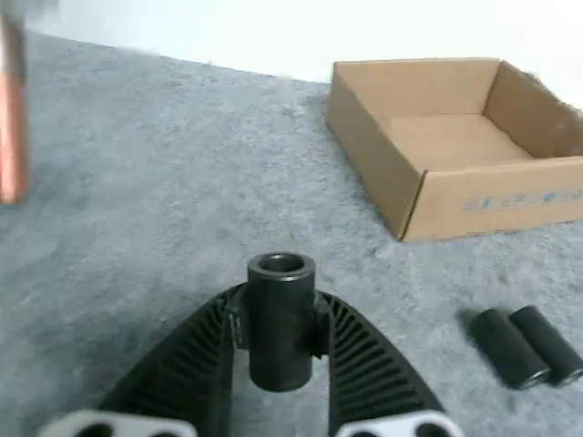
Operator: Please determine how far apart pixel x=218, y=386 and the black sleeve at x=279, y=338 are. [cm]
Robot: 2.7 cm
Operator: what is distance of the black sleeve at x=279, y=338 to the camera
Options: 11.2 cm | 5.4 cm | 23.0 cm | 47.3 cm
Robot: 11.2 cm
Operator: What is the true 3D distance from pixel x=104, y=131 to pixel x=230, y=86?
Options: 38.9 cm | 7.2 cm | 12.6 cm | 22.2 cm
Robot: 12.6 cm
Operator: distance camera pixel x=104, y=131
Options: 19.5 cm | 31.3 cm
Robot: 31.3 cm
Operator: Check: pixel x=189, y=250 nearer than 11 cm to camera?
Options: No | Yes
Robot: No
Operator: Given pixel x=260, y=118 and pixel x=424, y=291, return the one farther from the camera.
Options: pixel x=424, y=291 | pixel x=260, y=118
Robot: pixel x=260, y=118
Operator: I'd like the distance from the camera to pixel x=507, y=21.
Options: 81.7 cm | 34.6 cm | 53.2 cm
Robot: 34.6 cm
